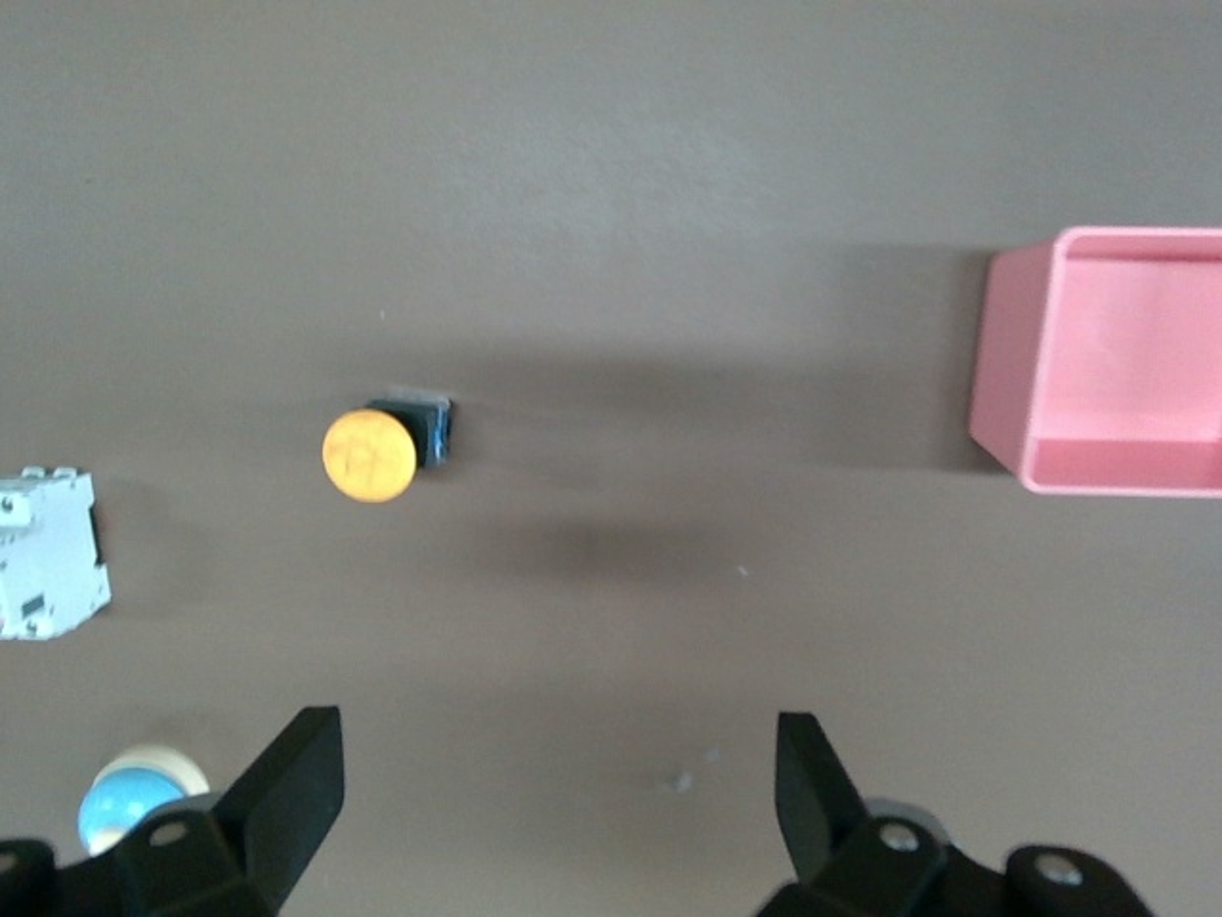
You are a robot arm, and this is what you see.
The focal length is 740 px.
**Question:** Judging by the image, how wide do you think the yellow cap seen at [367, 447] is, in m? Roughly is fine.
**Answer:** 0.04 m.

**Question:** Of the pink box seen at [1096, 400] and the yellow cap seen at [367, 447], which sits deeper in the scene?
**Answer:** The pink box.

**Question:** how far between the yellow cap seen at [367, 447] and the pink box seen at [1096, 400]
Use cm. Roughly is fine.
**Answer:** 35 cm.

